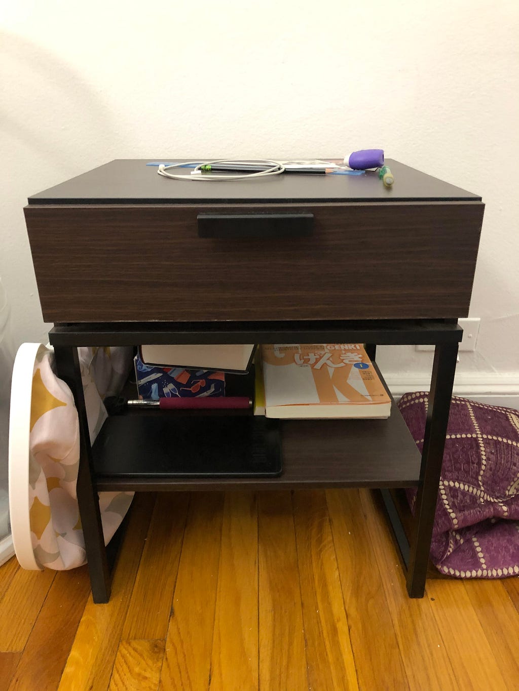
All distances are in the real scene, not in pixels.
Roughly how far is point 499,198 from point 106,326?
0.78m

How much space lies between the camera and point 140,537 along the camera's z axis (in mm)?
899

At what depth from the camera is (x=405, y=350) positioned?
1.13 meters

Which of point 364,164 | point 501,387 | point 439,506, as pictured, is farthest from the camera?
point 501,387

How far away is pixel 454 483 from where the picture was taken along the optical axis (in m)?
0.89

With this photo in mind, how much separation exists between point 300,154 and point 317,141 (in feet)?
0.12

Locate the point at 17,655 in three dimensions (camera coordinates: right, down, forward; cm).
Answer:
(-32, 42, 71)

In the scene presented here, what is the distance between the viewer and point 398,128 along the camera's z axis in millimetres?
947

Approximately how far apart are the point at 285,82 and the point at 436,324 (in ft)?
1.78

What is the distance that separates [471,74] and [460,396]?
0.63 metres

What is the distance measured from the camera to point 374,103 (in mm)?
929

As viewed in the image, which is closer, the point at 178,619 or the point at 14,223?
the point at 178,619

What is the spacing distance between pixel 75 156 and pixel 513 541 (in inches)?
39.2

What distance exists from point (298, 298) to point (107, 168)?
0.39 meters

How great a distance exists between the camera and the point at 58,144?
37.0 inches

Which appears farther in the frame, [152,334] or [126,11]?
[126,11]

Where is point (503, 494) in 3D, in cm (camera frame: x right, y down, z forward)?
(42, 25, 90)

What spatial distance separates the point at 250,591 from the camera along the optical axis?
798 mm

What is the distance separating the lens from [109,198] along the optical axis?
55 centimetres

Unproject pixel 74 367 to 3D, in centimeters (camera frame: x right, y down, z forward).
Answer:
(-22, 3, 64)

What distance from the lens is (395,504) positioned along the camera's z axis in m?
0.96

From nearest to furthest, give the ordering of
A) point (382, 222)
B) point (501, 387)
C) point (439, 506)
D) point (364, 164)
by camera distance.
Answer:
point (382, 222), point (364, 164), point (439, 506), point (501, 387)

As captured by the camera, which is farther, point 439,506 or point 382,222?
point 439,506
